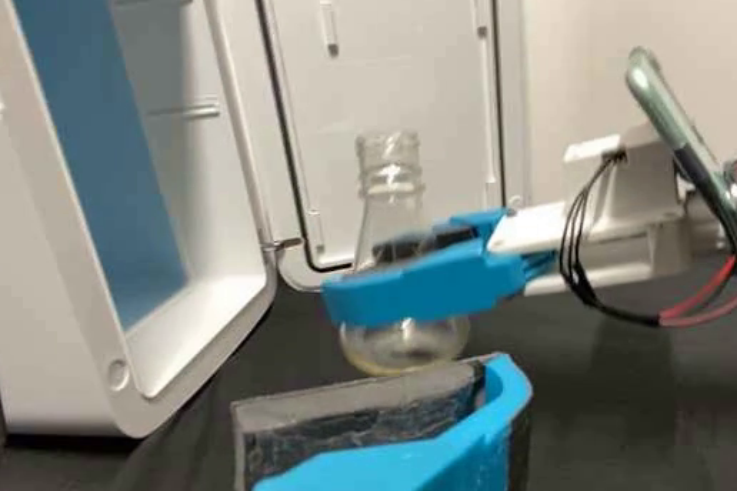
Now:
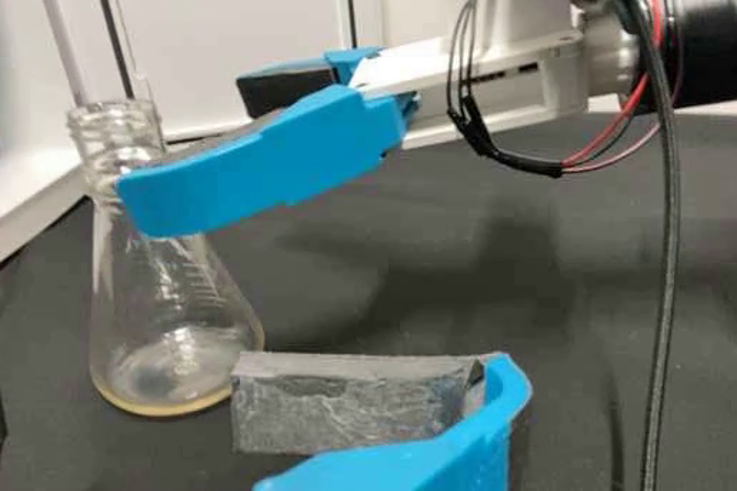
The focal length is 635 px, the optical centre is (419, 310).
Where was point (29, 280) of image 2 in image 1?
[226, 406]
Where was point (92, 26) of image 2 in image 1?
[276, 168]
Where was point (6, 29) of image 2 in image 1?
[205, 174]
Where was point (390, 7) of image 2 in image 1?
[532, 125]
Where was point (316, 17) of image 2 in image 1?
[468, 145]
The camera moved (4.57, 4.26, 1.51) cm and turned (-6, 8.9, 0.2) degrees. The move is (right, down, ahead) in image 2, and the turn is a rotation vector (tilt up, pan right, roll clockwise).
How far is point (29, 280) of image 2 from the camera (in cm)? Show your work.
Same point in image 1: (226, 406)
Lens distortion: too large to triangulate
Depth ≈ 42.2 cm
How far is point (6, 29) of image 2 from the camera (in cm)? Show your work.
Same point in image 1: (205, 174)
Lens distortion: too large to triangulate
Depth ≈ 51.1 cm
